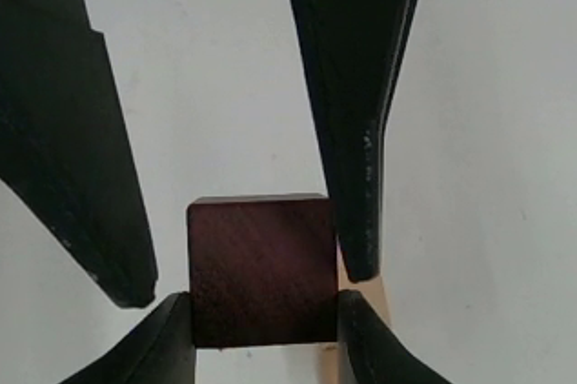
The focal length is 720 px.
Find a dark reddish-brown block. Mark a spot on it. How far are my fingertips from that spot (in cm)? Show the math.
Where the fingertips would meet: pixel (268, 309), depth ≈ 14.9 cm
Dark reddish-brown block: pixel (263, 252), depth ≈ 14.5 cm
Ahead = object depth − fingertip depth = 14.5 − 14.9 = -0.4 cm
Right of the fingertips ≈ -0.1 cm
Down from the fingertips ≈ -1.2 cm
Total distance = √(ahead² + right² + down²) = √((-0.4)² + (-0.1)² + (-1.2)²) = 1.3 cm
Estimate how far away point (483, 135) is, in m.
0.52
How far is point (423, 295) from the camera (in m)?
0.47
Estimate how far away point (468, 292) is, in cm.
47.6
